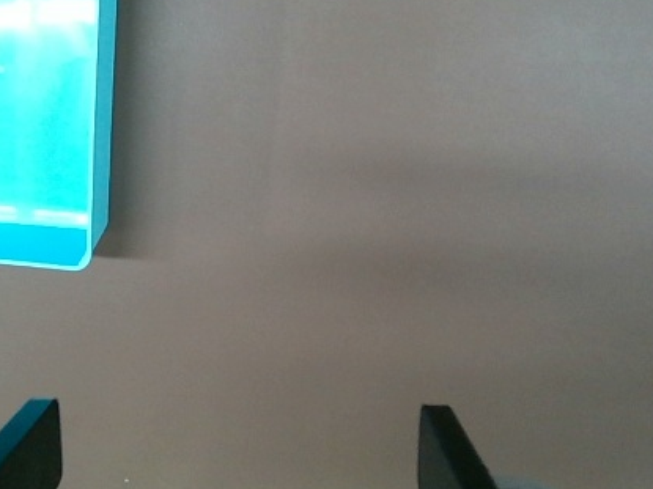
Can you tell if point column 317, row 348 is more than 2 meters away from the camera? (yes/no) No
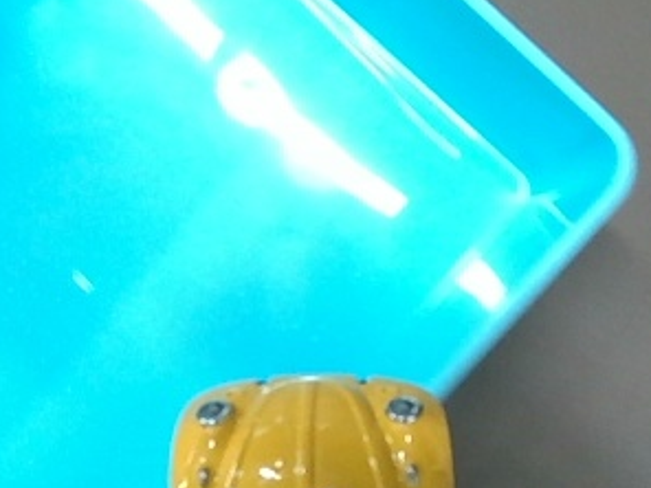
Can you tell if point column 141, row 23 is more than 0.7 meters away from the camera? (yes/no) No
